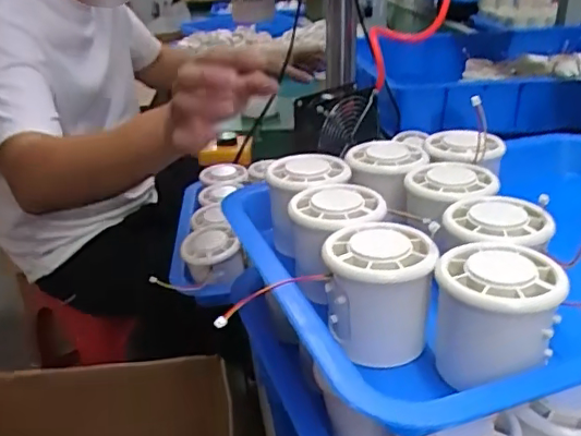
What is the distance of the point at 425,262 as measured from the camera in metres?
0.296

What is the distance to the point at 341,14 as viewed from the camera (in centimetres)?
92.8

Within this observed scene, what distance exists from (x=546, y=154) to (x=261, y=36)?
4.355 ft

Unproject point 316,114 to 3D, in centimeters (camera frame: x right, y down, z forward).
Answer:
(3.4, -13.5, 80.3)

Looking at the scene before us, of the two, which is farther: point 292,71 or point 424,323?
point 292,71

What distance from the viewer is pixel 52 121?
764mm

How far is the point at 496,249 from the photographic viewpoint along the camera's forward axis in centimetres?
30.0

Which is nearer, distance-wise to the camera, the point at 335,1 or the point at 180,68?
the point at 335,1

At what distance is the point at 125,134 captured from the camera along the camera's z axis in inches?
22.78

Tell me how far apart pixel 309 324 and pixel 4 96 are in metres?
0.597

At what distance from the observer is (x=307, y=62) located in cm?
112.7

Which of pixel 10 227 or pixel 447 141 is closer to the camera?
pixel 447 141

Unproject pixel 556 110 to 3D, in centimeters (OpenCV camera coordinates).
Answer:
(43.8, -17.7, 101.2)

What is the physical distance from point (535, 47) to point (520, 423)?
1.290m

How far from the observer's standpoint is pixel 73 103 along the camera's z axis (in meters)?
0.855

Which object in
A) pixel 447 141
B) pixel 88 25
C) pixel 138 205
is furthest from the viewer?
pixel 138 205

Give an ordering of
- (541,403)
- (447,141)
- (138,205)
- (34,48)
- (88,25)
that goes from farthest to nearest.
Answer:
1. (138,205)
2. (88,25)
3. (34,48)
4. (447,141)
5. (541,403)

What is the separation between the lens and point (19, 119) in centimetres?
75.4

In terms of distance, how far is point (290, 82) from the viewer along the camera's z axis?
3.737 feet

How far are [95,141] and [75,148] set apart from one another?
39 millimetres

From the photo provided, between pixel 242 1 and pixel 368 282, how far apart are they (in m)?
0.670

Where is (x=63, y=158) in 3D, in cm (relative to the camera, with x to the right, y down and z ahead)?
(-24.1, -6.3, 65.2)
